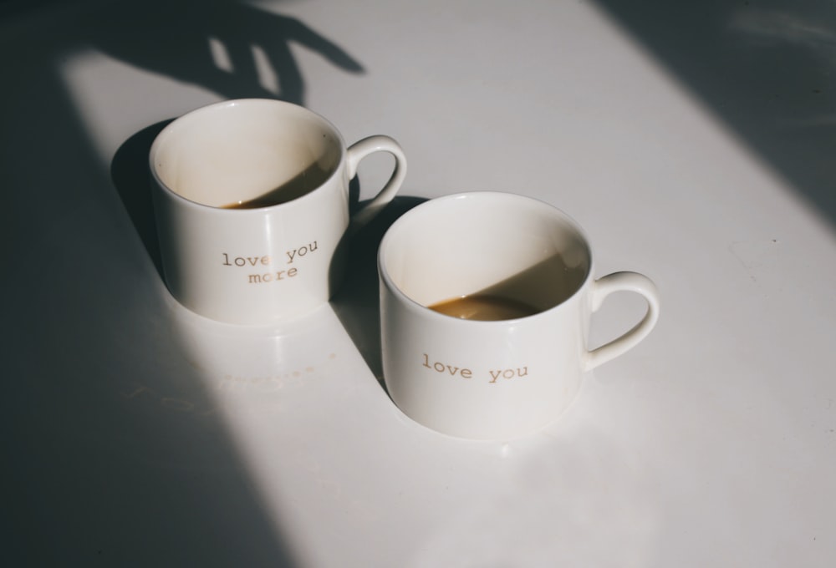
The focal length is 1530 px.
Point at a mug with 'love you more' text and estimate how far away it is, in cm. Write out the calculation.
Position in the image: (257, 206)
Edge pixels: (175, 296), (330, 124)
Size in the image = √((330 − 175)² + (296 − 124)²) = 232 px
Real size ≈ 10.9 cm
Distance = focal length × real size / size in the image = 1530 × 10.9 / 232 = 71.9 cm
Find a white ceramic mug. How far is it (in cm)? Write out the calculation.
Position in the image: (493, 350)
Edge pixels: (383, 372), (591, 260)
Size in the image = √((591 − 383)² + (372 − 260)²) = 236 px
Real size ≈ 10.2 cm
Distance = focal length × real size / size in the image = 1530 × 10.2 / 236 = 66.1 cm
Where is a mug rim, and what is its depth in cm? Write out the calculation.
Position in the image: (481, 195)
Edge pixels: (377, 261), (591, 254)
Size in the image = √((591 − 377)² + (261 − 254)²) = 214 px
Real size ≈ 9.1 cm
Distance = focal length × real size / size in the image = 1530 × 9.1 / 214 = 65.1 cm
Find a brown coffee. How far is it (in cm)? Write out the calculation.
Position in the image: (484, 307)
Edge pixels: (429, 306), (540, 310)
Size in the image = √((540 − 429)² + (310 − 306)²) = 111 px
Real size ≈ 5.2 cm
Distance = focal length × real size / size in the image = 1530 × 5.2 / 111 = 71.7 cm
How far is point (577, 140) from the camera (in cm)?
84.6
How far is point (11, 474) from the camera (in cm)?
64.6
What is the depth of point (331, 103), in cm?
87.3
